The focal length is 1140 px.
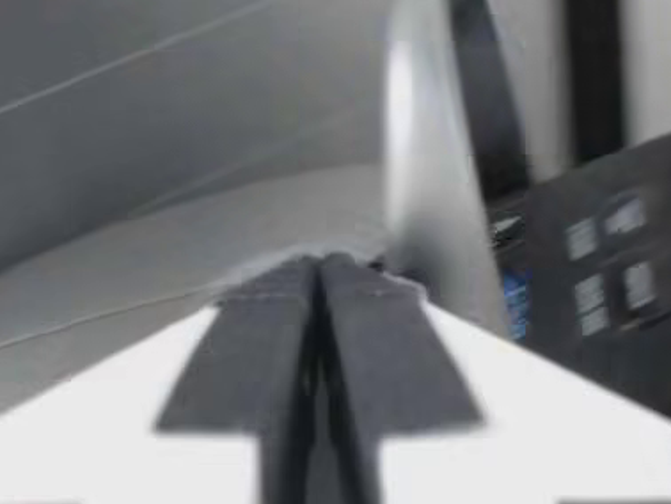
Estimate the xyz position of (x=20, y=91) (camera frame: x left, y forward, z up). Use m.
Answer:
(0.088, 0.317, 0.045)

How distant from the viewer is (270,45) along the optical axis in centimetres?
35.0

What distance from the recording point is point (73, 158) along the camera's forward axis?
337 millimetres

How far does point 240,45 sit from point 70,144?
0.06m

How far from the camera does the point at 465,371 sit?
8.1 centimetres

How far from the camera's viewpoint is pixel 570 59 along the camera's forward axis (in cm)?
40.5

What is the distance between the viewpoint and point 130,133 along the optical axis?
13.49 inches

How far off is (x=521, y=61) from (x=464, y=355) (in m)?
0.34

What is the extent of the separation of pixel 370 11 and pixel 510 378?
0.30 meters

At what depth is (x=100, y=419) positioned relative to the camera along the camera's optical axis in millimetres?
72

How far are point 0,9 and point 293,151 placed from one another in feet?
0.36

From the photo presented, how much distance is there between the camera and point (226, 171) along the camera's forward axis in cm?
36.7

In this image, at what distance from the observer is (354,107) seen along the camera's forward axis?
1.237ft

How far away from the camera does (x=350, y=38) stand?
1.193 ft

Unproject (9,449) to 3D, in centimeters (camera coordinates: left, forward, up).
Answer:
(1.9, 6.8, -1.2)

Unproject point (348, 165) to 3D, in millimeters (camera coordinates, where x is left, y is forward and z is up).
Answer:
(-5, 386, 29)
